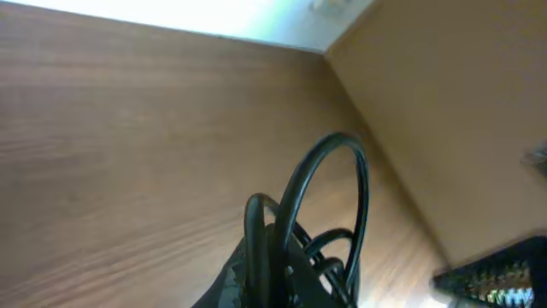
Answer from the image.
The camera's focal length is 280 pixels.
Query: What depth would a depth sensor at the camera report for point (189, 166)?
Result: around 43.4 centimetres
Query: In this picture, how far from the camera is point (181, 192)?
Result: around 40.6 centimetres
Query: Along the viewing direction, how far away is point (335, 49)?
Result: around 93.9 centimetres
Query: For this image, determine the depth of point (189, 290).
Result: around 34.7 centimetres
